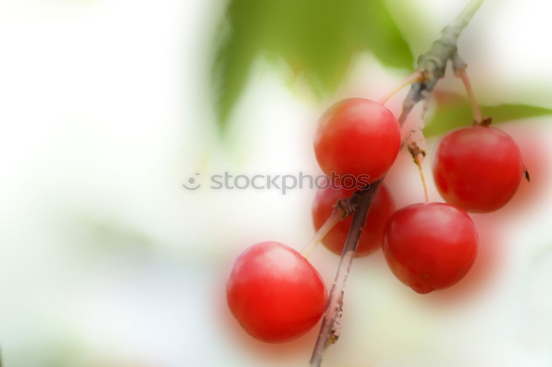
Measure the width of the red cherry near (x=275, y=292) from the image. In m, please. 0.015
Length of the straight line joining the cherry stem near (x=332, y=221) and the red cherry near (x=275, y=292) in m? 0.016
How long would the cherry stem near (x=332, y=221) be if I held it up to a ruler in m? 0.013
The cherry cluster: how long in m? 0.049
